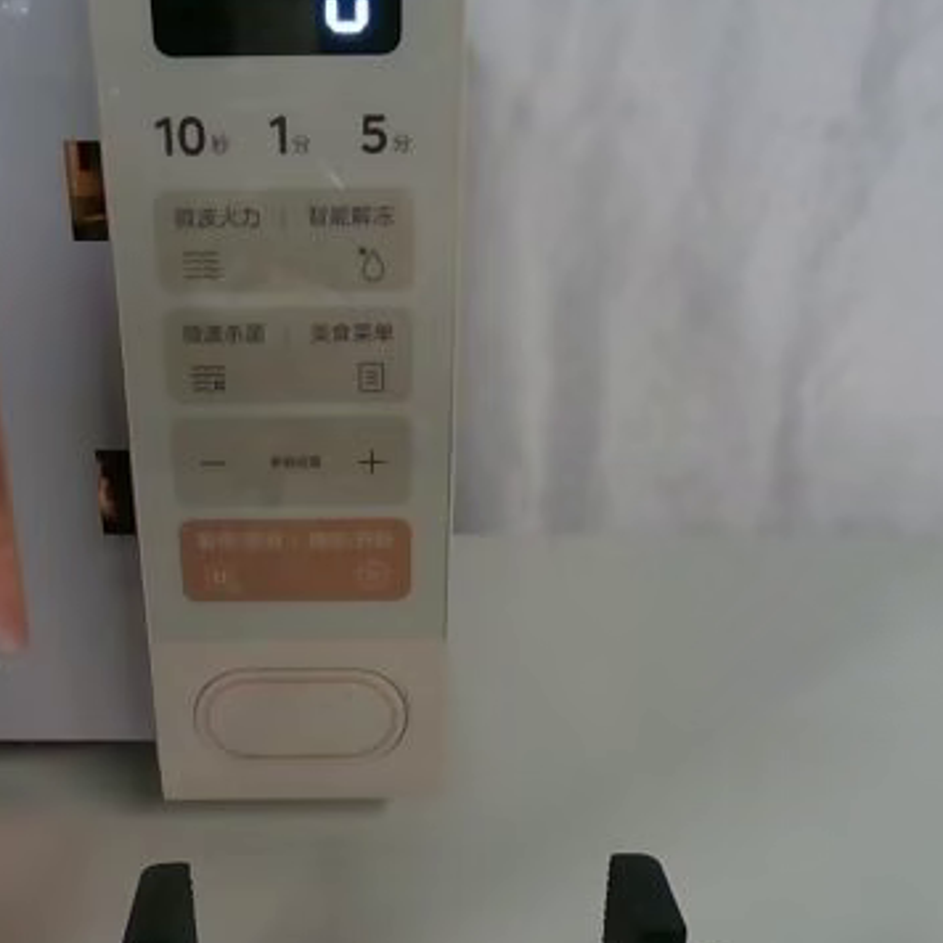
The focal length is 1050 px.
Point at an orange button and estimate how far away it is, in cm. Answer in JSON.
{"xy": [237, 562], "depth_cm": 26.7}
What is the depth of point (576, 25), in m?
0.492
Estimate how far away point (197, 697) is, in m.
0.283
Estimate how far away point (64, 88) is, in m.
0.224
